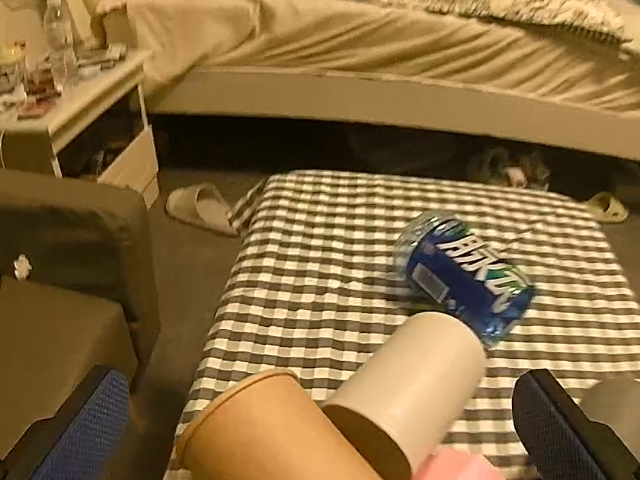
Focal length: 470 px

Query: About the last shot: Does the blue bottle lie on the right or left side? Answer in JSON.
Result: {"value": "right"}
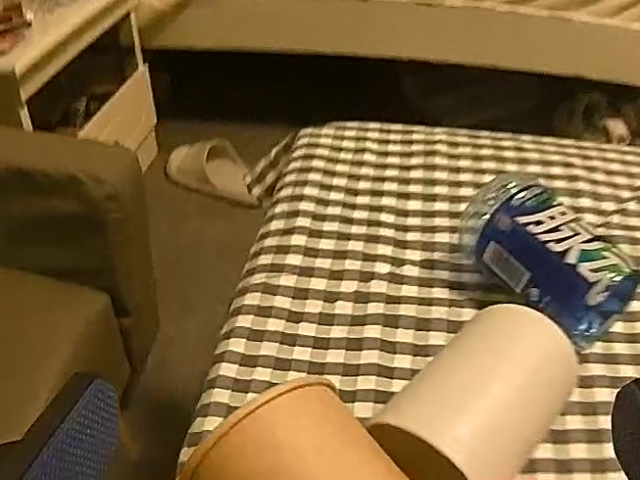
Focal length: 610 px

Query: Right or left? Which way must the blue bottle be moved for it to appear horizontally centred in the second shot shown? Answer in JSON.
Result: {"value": "left"}
